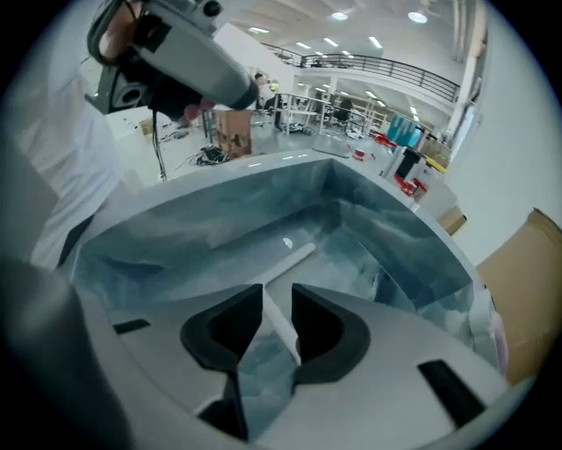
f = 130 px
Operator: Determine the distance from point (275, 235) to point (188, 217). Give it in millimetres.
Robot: approx. 150 mm
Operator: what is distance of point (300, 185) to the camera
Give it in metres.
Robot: approx. 0.236 m
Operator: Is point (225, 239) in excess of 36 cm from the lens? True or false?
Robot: false
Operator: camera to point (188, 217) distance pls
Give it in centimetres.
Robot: approx. 14.4 cm
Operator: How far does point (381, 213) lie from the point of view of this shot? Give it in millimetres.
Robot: approx. 196 mm
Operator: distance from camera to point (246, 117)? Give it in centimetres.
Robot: approx. 148.0 cm
